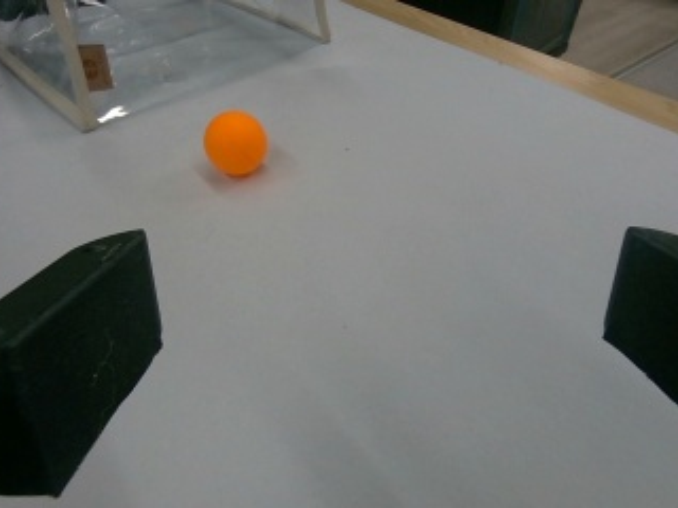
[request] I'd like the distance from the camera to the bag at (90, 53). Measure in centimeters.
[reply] 32.5
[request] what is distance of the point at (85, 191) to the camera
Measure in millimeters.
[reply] 297
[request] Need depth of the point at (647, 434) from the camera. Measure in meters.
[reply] 0.183
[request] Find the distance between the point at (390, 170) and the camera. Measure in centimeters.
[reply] 31.1
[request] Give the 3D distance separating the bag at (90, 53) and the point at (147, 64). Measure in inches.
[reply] 4.3
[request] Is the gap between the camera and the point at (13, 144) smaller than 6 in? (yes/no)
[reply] No.
